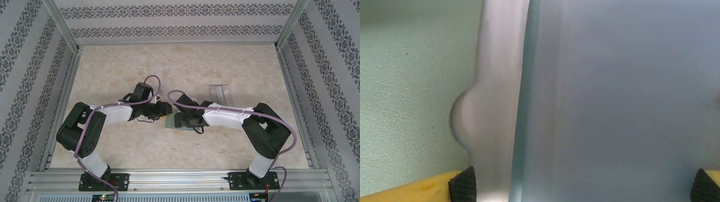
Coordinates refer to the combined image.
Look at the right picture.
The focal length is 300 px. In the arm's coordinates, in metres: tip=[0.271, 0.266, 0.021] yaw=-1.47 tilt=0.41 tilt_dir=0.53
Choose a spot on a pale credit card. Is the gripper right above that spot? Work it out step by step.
Pale credit card: at (505, 77)
Spot straight below the gripper: (585, 182)
Offset right in the image ≈ -0.030 m
Offset up in the image ≈ 0.032 m
Image right, in the arm's axes = (cos(yaw), sin(yaw)) = (cos(-1.47), sin(-1.47)) = (0.101, -0.995)
Image up, in the arm's axes = (-sin(yaw), cos(yaw)) = (0.995, 0.101)
Move = offset right * image right + offset up * image up = -0.030 * (0.101, -0.995) + 0.032 * (0.995, 0.101) = (0.029, 0.033) m
Goal = tip + move = (0.271, 0.266) + (0.029, 0.033) = (0.300, 0.299) m
Length of the move = sqrt(0.029^2 + 0.033^2) = 0.044 m
Lined up (within 0.02 m)? 0.044 >= 0.02, so no
